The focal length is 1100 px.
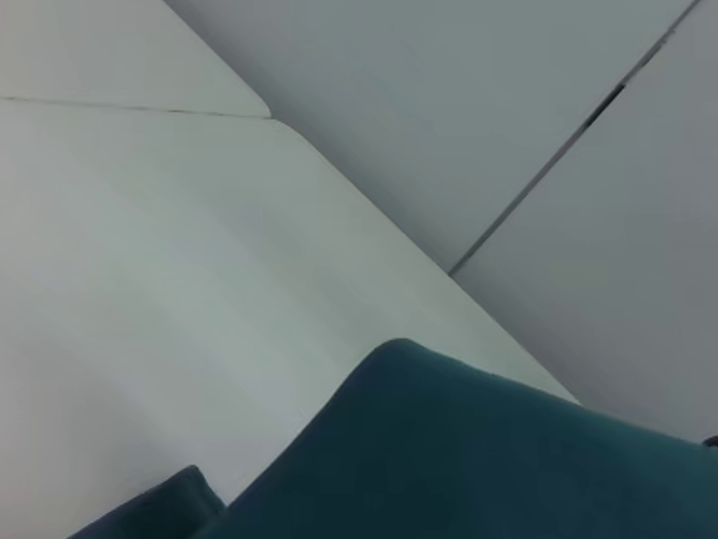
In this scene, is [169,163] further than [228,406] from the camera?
Yes

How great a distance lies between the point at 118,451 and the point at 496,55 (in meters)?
0.568

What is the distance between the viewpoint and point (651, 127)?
2.830 feet

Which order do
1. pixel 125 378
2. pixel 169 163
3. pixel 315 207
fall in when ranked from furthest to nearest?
pixel 315 207
pixel 169 163
pixel 125 378

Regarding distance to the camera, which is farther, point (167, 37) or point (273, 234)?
point (167, 37)

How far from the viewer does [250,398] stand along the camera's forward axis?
0.535 meters

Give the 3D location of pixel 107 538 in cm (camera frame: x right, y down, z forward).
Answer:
(-8.8, 9.4, 38.5)

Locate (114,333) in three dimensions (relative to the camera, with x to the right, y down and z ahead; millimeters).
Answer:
(-111, 29, 499)

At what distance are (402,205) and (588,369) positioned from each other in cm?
20.6

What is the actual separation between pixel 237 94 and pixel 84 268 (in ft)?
1.370

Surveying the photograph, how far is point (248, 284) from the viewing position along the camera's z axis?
0.636m

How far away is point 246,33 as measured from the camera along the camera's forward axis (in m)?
0.992

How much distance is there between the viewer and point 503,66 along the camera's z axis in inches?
35.48

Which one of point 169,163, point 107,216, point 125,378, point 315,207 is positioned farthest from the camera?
point 315,207

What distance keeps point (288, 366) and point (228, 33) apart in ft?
1.630

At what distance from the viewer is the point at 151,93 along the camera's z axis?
0.777 metres

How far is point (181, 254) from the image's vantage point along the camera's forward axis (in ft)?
2.000

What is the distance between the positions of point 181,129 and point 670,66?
1.229 feet

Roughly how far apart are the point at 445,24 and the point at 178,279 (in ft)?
1.406

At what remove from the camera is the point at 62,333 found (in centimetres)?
47.1

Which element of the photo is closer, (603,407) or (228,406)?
(228,406)

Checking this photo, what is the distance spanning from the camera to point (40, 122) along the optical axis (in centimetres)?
61.9

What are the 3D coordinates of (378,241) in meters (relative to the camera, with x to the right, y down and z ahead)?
(0.015, -0.022, 0.853)
